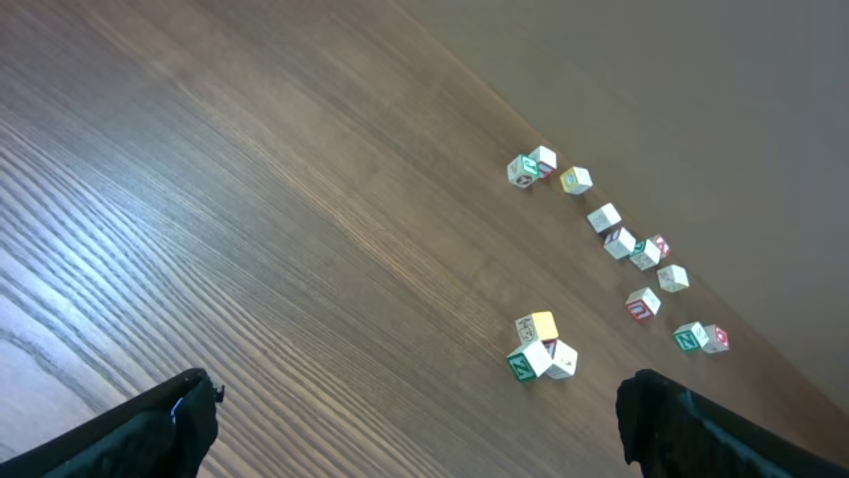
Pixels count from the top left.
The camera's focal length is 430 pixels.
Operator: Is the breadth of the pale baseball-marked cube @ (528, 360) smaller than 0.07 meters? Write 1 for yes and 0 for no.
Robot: 1
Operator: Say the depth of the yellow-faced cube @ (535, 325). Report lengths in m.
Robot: 0.465 meters
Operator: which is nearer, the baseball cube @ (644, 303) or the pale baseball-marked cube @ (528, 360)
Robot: the pale baseball-marked cube
